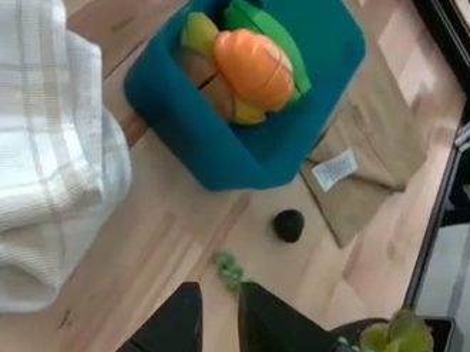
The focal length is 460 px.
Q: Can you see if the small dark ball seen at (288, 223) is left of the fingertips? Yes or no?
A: no
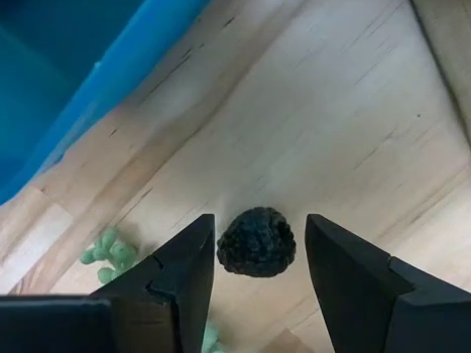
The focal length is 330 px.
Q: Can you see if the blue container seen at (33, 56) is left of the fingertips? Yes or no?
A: yes
